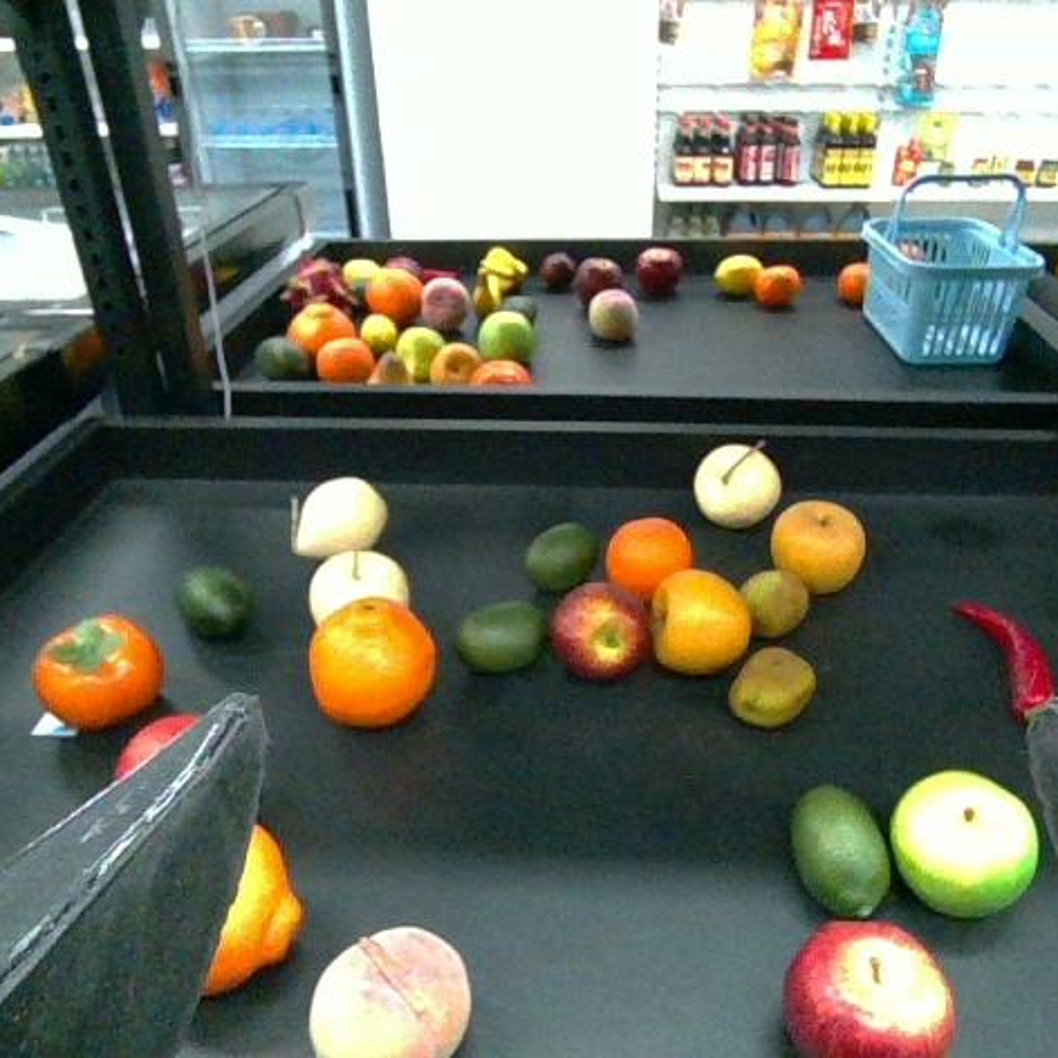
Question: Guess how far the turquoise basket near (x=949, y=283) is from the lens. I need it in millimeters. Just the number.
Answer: 1349

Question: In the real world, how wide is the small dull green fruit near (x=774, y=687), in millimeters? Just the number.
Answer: 58

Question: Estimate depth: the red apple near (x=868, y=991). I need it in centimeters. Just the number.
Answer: 45.1

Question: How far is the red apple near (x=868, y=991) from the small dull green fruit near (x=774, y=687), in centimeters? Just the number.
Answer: 26.3

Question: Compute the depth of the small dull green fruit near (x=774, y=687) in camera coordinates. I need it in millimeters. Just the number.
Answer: 687

